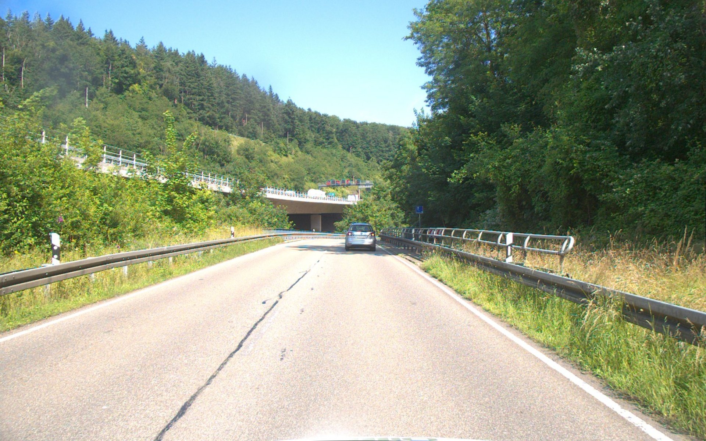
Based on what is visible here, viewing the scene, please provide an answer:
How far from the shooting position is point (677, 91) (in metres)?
15.9

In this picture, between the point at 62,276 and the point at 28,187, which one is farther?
the point at 28,187

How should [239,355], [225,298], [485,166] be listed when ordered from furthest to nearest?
1. [485,166]
2. [225,298]
3. [239,355]

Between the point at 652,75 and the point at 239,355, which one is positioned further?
the point at 652,75

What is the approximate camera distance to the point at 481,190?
33160 mm

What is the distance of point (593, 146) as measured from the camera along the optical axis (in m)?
18.0

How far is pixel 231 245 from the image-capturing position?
2728cm

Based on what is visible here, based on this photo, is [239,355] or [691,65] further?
[691,65]

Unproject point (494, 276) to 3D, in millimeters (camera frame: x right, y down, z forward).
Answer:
(3001, 1246, 13113)

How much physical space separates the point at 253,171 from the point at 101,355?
53467 mm

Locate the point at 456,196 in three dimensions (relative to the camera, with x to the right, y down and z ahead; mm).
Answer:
(5707, -1128, 34531)

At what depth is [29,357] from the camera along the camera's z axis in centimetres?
673

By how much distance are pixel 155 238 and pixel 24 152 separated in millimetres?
9953

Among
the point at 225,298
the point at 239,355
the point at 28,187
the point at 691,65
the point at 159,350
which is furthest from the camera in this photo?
the point at 691,65

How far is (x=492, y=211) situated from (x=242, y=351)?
74.6 feet

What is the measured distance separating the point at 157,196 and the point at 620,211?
23.3 meters

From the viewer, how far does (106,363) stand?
6.42 m

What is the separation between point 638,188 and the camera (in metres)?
16.3

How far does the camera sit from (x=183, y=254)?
18991 millimetres

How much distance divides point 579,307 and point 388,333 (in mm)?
2661

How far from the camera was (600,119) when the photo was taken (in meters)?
21.0

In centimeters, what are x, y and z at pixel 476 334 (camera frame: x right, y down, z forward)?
(168, 160, 846)

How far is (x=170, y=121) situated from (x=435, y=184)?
51.5 ft
